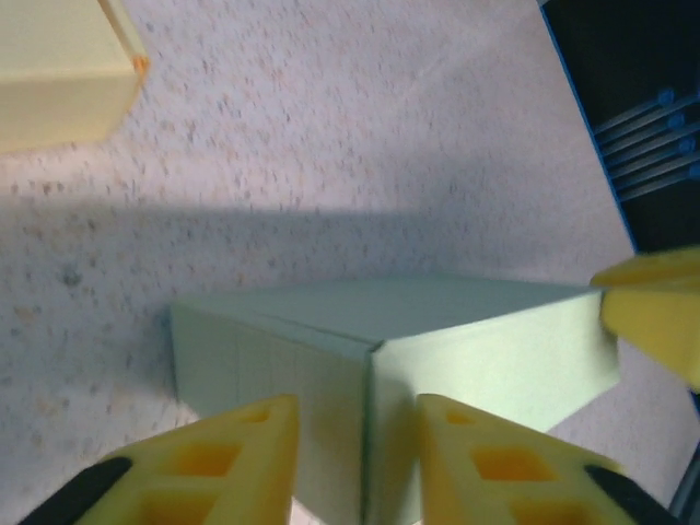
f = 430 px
The spot at column 493, row 251 has a depth from the camera of 33.6 cm.
In camera coordinates, the spot at column 140, row 258 has a depth of 16.4 cm.
Looking at the spot at column 593, row 467 and the spot at column 625, row 381, the one further back is the spot at column 625, row 381.
The estimated depth of the spot at column 170, row 247 from the camera is 17.3 cm.
The spot at column 556, row 360 sits 14.3 cm from the camera.
From the lens, the spot at column 243, row 374 is about 11.9 cm away.
